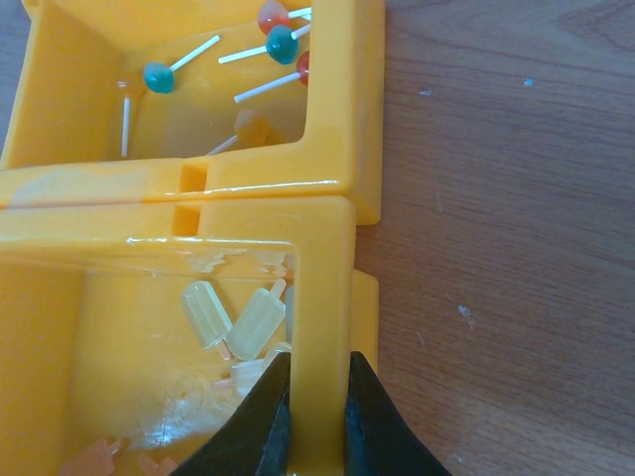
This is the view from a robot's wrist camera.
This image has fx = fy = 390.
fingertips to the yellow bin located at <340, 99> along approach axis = 0.7 in
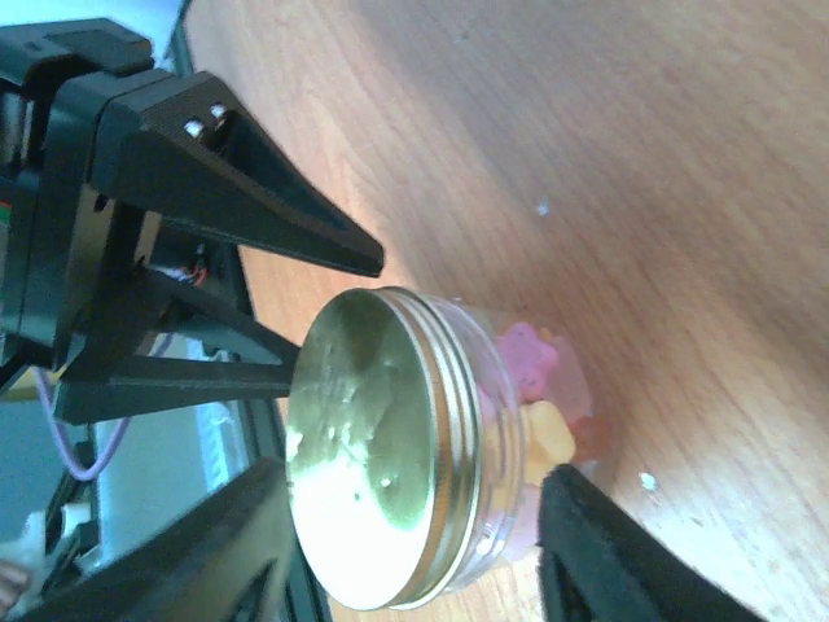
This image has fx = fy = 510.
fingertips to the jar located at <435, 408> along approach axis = 0.7 in
